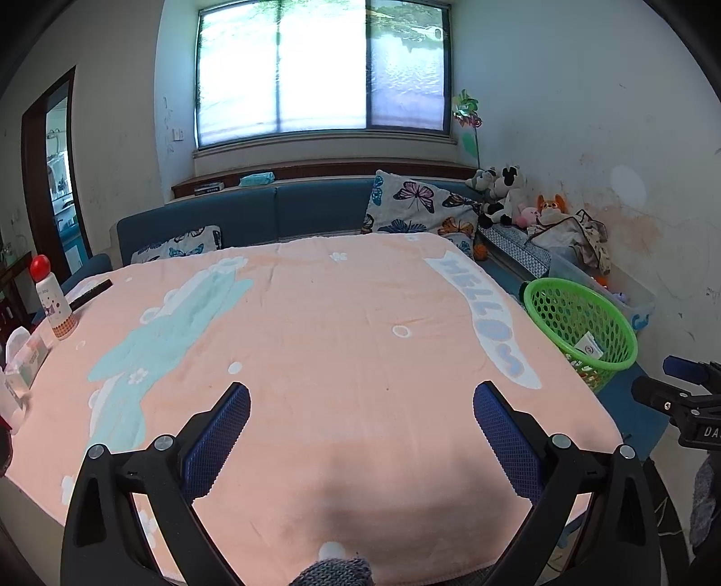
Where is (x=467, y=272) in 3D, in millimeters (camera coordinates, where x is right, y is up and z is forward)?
(224, 71, 542)

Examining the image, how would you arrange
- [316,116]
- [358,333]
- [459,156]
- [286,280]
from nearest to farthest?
[358,333]
[286,280]
[316,116]
[459,156]

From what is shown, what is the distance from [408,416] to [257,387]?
171 mm

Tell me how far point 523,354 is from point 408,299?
0.205 meters

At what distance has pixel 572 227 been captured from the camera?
88.2cm

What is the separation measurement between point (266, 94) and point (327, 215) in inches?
50.16

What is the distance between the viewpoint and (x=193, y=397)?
10.87 inches

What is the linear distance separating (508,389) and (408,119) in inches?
87.15

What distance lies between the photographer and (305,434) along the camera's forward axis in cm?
24.8

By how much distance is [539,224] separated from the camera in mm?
1053

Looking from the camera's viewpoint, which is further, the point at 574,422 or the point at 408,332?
the point at 408,332

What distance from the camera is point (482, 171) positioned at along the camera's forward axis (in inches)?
53.50

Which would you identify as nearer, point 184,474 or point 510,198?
point 184,474

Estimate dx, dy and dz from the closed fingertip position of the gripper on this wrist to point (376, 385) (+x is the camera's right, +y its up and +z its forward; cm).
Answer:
(2.0, -5.3, 17.3)

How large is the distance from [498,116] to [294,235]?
144.7 cm

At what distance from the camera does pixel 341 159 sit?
5.861 feet

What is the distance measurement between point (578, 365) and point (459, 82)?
7.270 feet

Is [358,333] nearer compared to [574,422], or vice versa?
[574,422]

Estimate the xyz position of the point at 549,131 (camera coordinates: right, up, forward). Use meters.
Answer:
(0.948, 0.869, 0.925)

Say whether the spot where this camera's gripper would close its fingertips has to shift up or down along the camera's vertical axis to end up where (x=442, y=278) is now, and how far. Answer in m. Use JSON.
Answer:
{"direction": "up", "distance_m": 0.089}

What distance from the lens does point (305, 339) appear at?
37.1 centimetres

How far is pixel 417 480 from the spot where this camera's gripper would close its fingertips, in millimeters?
150

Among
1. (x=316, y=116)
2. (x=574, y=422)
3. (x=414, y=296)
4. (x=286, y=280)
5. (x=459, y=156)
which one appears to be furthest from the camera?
(x=459, y=156)

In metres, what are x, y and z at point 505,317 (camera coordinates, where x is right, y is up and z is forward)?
(0.241, -0.017, 0.412)

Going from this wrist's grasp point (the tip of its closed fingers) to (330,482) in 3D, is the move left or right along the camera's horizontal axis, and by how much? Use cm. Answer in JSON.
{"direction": "left", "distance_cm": 2.5}

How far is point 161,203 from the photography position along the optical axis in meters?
1.266

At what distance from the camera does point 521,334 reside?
1.225ft
